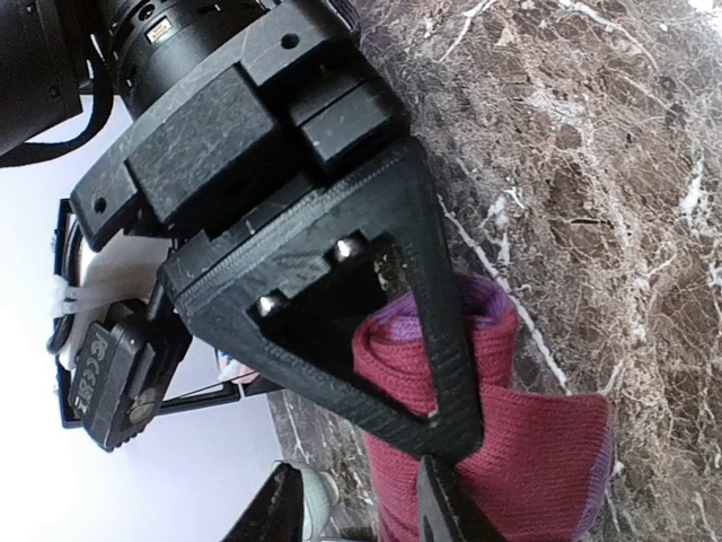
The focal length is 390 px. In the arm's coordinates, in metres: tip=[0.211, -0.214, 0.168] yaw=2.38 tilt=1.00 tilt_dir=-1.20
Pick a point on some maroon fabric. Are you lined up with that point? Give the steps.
Maroon fabric: at (537, 473)
Where the gripper would land, going straight down: (393, 464)
Gap right in the image ≈ 0.029 m
Gap up in the image ≈ -0.004 m
Image right, in the arm's axes = (cos(yaw), sin(yaw)) = (cos(2.38), sin(2.38)) = (-0.724, 0.690)
Image up, in the arm's axes = (-sin(yaw), cos(yaw)) = (-0.690, -0.724)
Move = gap right × image right + gap up × image up = 0.029 × (-0.724, 0.690) + (-0.004) × (-0.690, -0.724) = (-0.018, 0.023) m
Goal = tip + move = (0.211, -0.214) + (-0.018, 0.023) = (0.193, -0.191) m
Distance to move = √((-0.018)² + 0.023²) = 0.029 m
Lined up (within 0.02 m)? 0.029 ≥ 0.02, so no
